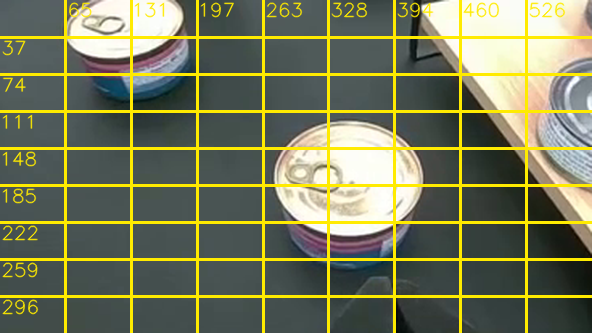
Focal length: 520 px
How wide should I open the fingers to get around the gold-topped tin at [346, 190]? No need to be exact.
I'd say 8 centimetres.
